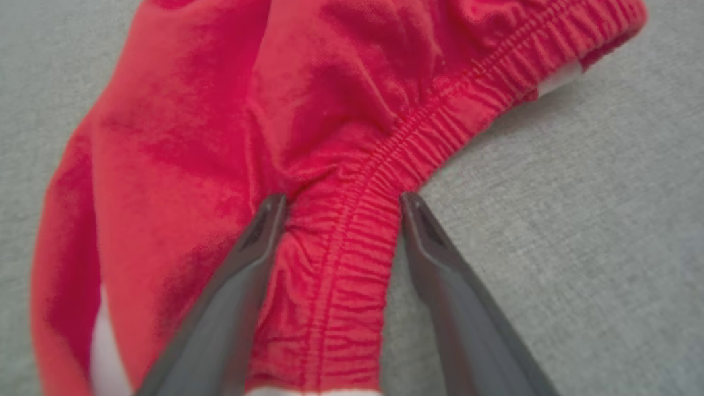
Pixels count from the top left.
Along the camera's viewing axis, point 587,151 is 10.9 cm out.
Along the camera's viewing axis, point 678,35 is 12.7 cm out.
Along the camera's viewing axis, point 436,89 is 11.2 cm out.
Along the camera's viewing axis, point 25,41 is 14.5 cm out.
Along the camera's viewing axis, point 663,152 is 10.5 cm out.
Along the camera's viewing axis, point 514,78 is 11.1 cm out.
